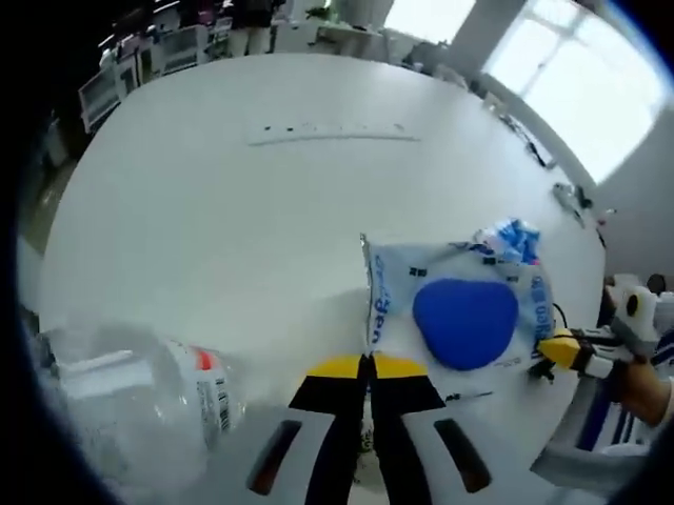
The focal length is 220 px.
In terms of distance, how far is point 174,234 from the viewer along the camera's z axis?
165mm

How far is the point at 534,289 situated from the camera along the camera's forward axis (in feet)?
0.551

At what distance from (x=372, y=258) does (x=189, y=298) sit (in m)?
0.157

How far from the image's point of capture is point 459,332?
161mm

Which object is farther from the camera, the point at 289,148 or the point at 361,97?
the point at 361,97

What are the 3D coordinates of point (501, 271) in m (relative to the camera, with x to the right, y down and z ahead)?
(0.132, 0.011, 0.177)

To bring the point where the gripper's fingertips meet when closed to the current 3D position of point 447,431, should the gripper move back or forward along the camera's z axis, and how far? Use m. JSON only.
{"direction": "back", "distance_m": 0.078}

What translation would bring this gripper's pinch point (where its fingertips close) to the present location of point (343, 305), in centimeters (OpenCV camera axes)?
(-1.0, -1.2, 6.2)

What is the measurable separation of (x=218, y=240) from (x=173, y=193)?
0.333 feet

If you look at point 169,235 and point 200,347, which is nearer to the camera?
point 200,347

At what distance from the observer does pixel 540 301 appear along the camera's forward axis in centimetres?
16.3

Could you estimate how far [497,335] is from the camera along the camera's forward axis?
0.527ft

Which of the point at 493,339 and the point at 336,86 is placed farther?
the point at 336,86

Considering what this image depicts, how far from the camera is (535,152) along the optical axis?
0.712 metres

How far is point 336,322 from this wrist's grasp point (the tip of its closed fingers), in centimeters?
5.7

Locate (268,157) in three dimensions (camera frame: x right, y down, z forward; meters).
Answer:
(-0.112, -0.127, 0.238)

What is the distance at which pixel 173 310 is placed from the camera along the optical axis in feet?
0.453

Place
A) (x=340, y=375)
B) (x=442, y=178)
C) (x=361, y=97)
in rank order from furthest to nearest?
(x=361, y=97), (x=442, y=178), (x=340, y=375)

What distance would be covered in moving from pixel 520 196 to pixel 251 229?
0.540 m

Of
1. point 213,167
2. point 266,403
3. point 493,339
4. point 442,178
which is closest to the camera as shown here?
point 266,403

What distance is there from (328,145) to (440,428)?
31.4 cm

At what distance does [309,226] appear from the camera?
0.693ft

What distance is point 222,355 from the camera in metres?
0.139

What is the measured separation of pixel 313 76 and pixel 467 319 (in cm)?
58.6

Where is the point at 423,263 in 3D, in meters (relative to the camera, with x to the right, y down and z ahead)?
(0.046, 0.002, 0.154)

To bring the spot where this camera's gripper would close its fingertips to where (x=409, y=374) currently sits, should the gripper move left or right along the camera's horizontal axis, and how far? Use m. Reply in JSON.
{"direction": "right", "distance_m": 0.023}

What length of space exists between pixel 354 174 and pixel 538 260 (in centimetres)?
33.3
